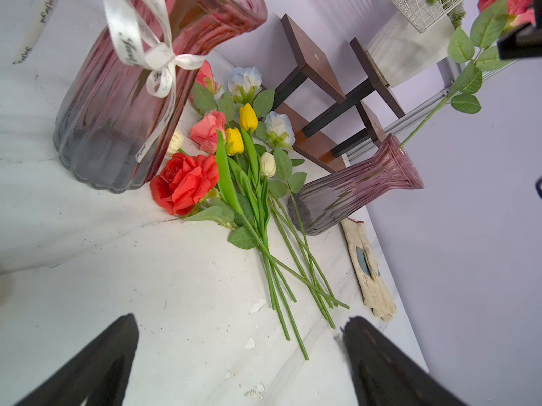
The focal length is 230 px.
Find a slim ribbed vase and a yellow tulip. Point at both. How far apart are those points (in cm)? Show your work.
Slim ribbed vase: at (329, 198), depth ~ 42.1 cm
Yellow tulip: at (248, 116), depth ~ 42.2 cm
Difference in the image plane ~ 20.7 cm
Depth difference = 42.2 - 42.1 = 0.1 cm
Distance = sqrt(difference in the image plane**2 + depth difference**2) = sqrt(20.7**2 + 0.1**2) = 20.7 cm
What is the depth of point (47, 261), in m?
0.20
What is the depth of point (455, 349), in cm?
59.4
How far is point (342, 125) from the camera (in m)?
0.79
